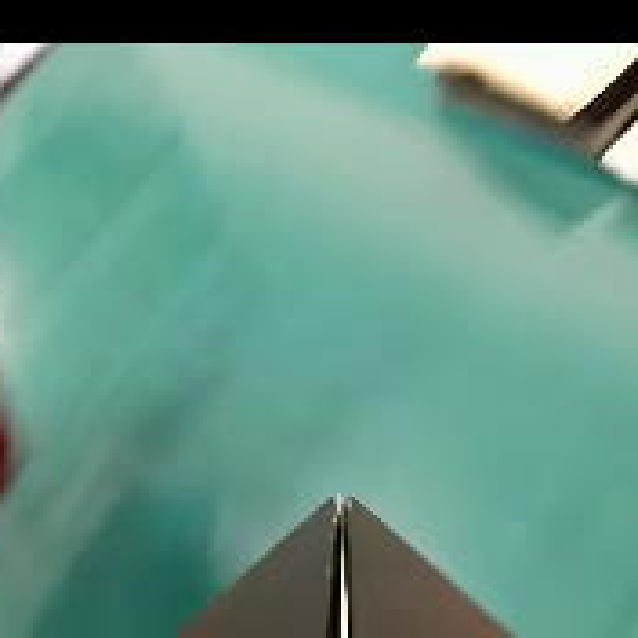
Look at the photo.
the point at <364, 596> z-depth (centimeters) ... 12.2
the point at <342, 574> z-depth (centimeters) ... 13.5
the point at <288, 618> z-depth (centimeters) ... 11.0
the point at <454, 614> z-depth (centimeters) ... 11.1
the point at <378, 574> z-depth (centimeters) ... 12.6
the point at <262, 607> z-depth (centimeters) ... 11.4
